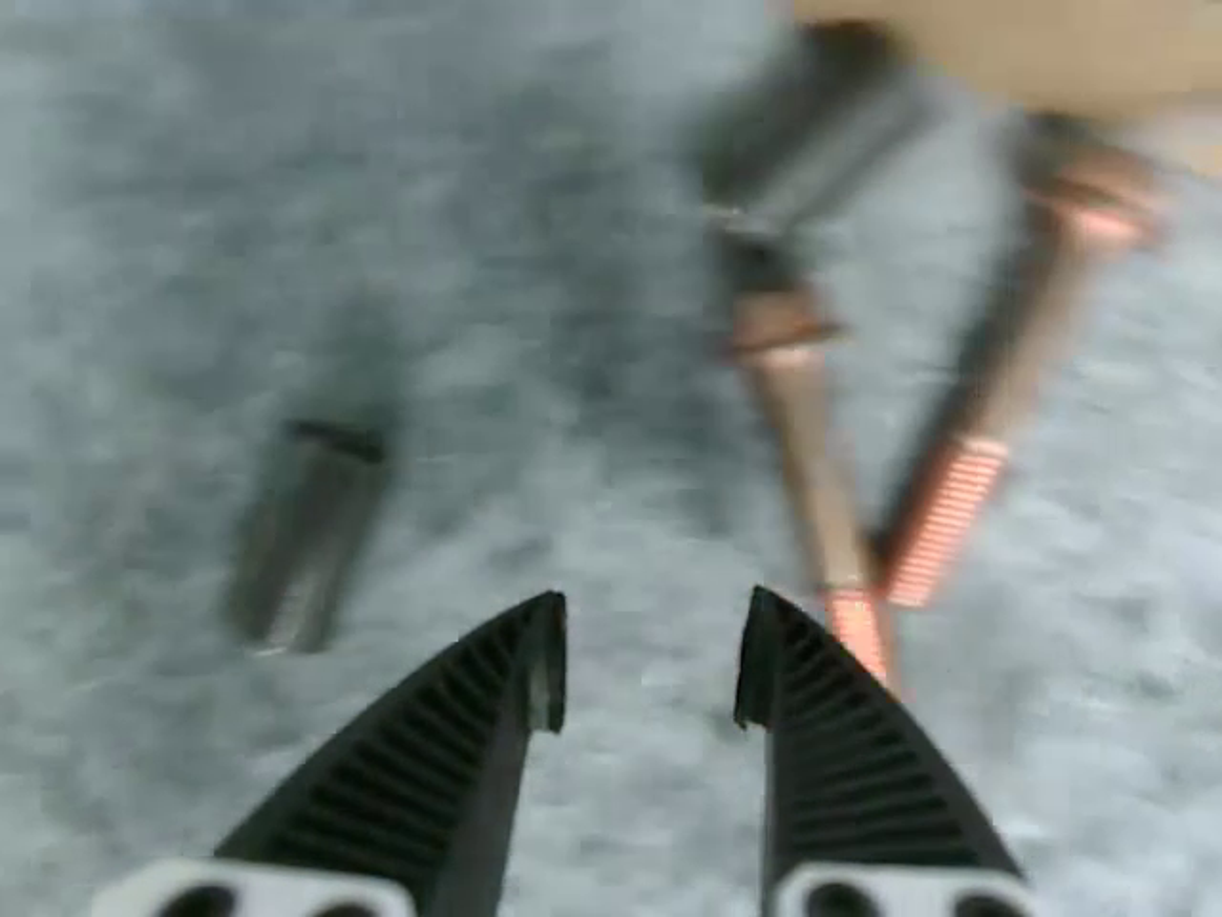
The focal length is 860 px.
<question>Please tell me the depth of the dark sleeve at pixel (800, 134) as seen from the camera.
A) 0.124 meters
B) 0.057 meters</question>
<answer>A</answer>
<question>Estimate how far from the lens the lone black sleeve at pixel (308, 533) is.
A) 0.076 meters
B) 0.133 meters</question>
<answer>B</answer>
